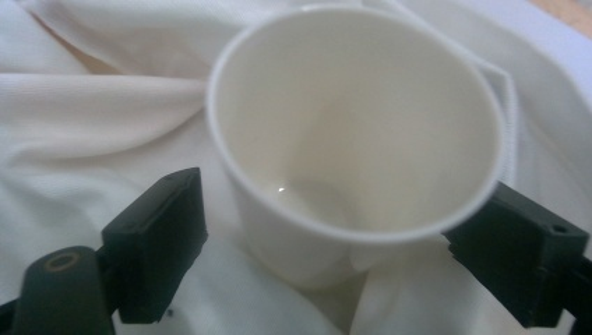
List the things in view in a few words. Cup, pale fabric, dark gripper jaws
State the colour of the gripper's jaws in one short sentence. The gripper's jaws are black.
Measure the straight-line distance from the point at (588, 162) to the cup at (349, 140). Answer in centimeters. A rough figure will do. Return JSON. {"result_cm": 19}
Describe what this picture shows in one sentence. An empty-looking white cup sits on rumpled pale fabric between the two dark jaws of a gripper.
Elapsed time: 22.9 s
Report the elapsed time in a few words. 22.9 s
